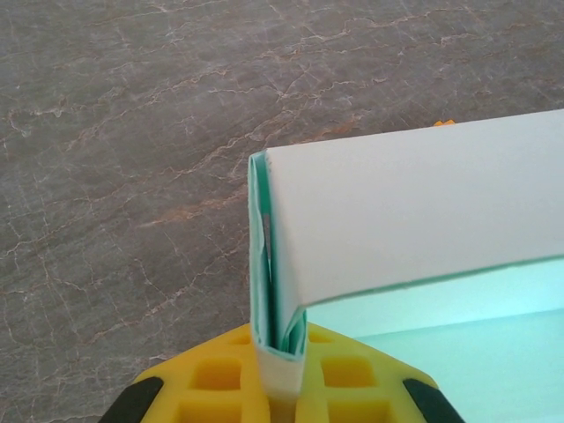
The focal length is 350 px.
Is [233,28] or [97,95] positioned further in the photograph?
[233,28]

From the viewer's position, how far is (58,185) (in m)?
0.224

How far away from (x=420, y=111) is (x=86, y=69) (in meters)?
0.269

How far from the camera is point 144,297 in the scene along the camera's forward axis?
19.8 cm

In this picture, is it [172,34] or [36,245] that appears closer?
[36,245]

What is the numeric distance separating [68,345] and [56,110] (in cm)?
16.7

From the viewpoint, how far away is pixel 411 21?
33.4 cm

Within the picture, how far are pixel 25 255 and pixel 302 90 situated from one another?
22.3 cm

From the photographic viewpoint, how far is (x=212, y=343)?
7.8cm

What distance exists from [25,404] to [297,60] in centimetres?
29.4

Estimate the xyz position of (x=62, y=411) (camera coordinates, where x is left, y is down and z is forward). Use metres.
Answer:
(0.107, 0.098, 0.170)

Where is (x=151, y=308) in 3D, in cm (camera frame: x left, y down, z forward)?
(7.2, 5.5, 19.5)

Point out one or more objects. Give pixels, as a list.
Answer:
- paper box (414, 203)

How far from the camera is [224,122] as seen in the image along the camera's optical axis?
0.847ft

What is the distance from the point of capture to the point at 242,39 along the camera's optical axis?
0.988ft

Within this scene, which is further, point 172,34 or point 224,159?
point 172,34

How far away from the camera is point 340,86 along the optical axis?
28.6 cm

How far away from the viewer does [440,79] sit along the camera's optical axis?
0.301 meters
